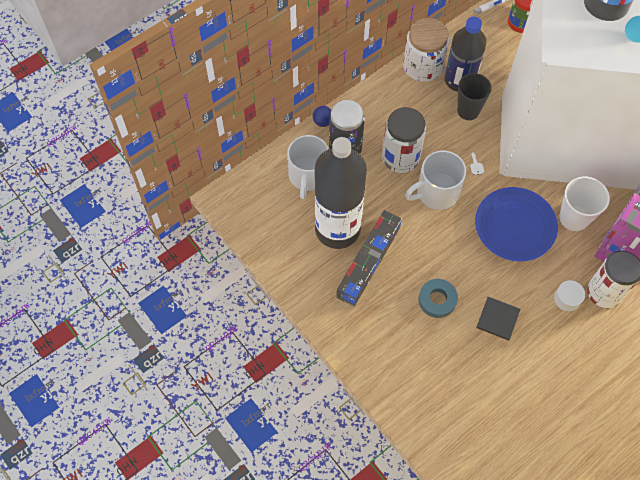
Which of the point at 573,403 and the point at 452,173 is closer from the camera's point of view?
the point at 573,403

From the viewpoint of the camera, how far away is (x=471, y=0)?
8.594 ft

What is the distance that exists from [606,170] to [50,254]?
1.47 metres

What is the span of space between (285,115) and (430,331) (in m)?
0.94

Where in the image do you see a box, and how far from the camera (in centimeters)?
(368, 258), 166.5 centimeters

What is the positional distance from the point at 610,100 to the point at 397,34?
41.11 inches

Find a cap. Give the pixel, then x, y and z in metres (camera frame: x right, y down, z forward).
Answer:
(569, 295), at (0.455, 0.101, 1.654)

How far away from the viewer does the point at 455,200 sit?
1749 millimetres

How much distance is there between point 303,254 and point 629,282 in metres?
0.59

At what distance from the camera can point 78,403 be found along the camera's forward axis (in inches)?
89.61

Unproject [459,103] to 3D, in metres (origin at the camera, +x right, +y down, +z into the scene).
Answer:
(0.278, -0.272, 1.806)

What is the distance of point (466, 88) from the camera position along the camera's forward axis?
1820 millimetres

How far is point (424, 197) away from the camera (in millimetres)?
1743

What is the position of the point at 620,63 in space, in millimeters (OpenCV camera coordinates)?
(482, -283, 1454)

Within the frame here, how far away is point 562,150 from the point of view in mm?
1679

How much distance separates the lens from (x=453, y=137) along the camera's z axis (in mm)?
1826

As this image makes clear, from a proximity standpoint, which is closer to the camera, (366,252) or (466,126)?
(366,252)

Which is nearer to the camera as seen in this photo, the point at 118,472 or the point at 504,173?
the point at 504,173

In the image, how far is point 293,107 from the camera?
7.858 feet
